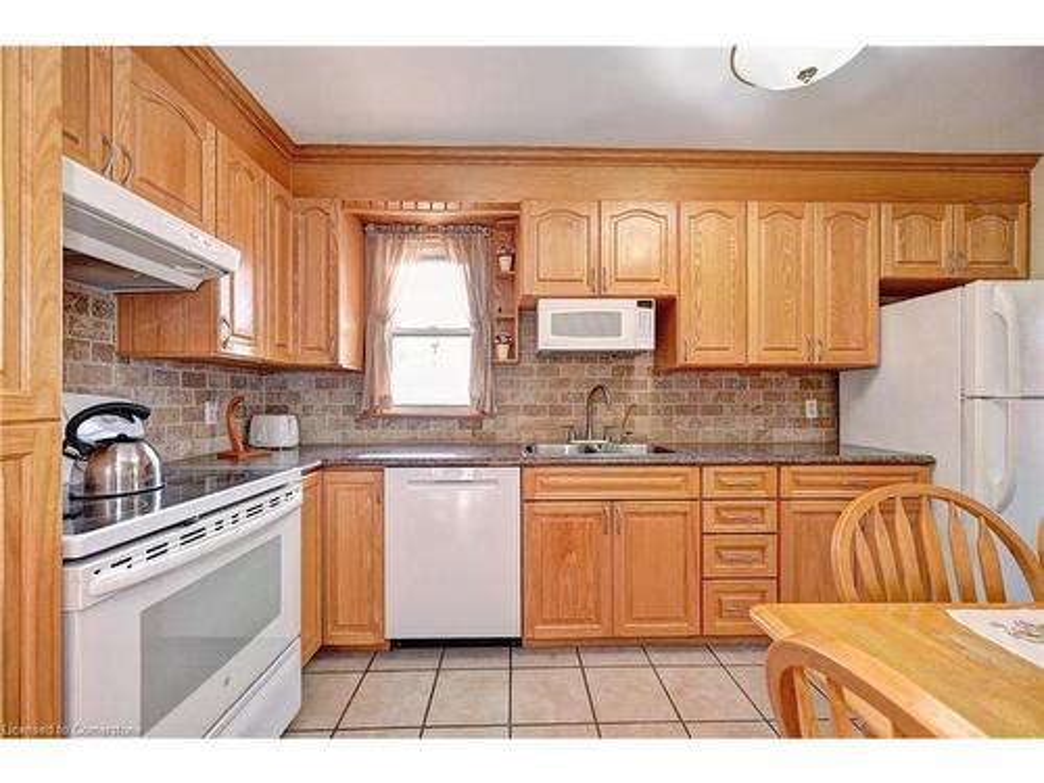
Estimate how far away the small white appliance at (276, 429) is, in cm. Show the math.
Edge pixels: (247, 432), (300, 432)
True size ≈ 26.5 cm
Apparent size = 300 - 247 = 53 px
Focal length ≈ 520 px
Depth = focal length × true size / apparent size = 520 × 26.5 / 53 = 260.0 cm
